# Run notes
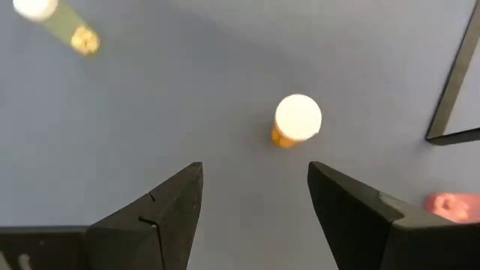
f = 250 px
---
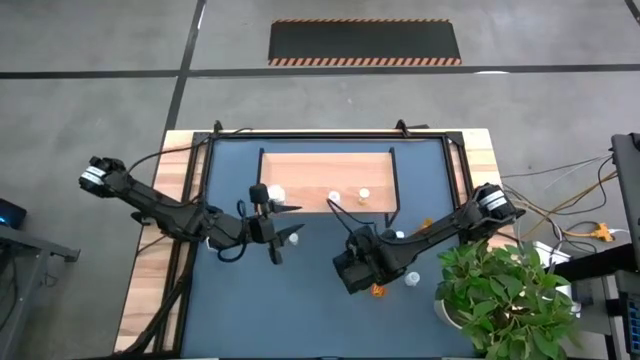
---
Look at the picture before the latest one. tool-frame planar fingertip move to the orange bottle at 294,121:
right 2.2 cm, up 1.1 cm
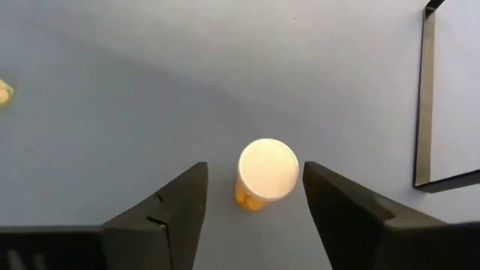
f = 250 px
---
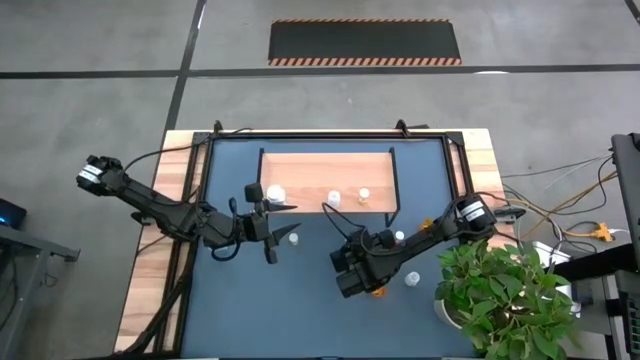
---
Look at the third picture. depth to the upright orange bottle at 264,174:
10.2 cm
